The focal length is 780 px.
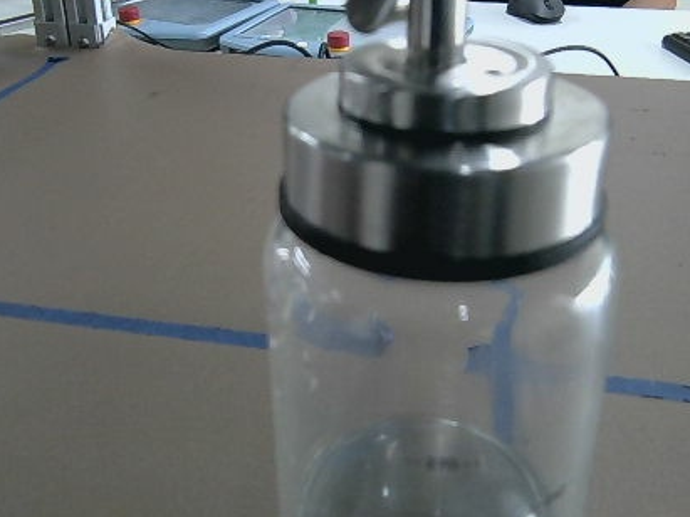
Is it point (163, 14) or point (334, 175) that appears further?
point (163, 14)

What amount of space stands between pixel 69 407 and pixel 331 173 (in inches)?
9.11

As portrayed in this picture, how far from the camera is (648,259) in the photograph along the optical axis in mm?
398

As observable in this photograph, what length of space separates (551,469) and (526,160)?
61 mm

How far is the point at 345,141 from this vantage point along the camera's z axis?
108 mm

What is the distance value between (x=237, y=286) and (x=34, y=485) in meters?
0.135

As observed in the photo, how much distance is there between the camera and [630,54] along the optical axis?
1033 mm

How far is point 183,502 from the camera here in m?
0.264

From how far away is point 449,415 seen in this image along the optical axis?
12.0 centimetres

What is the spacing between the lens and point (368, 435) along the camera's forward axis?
12.3cm

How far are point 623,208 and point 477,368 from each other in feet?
1.178

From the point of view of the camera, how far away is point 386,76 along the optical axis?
0.110 m

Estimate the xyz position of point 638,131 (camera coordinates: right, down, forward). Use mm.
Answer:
(208, -90, 545)

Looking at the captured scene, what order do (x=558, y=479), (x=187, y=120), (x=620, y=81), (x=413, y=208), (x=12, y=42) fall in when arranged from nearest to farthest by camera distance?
(x=413, y=208)
(x=558, y=479)
(x=187, y=120)
(x=620, y=81)
(x=12, y=42)

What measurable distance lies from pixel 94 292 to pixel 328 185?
0.286 metres

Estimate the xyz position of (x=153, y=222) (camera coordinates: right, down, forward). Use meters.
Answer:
(-0.106, -0.020, 0.429)

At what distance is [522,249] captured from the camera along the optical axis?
0.356 feet

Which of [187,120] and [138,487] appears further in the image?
[187,120]

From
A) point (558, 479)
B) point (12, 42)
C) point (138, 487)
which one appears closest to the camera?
point (558, 479)

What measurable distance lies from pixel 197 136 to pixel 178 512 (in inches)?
12.82

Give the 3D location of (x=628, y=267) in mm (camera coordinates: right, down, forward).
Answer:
(142, 4, 391)

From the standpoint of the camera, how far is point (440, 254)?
0.107 metres

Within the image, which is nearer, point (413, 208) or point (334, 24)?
point (413, 208)
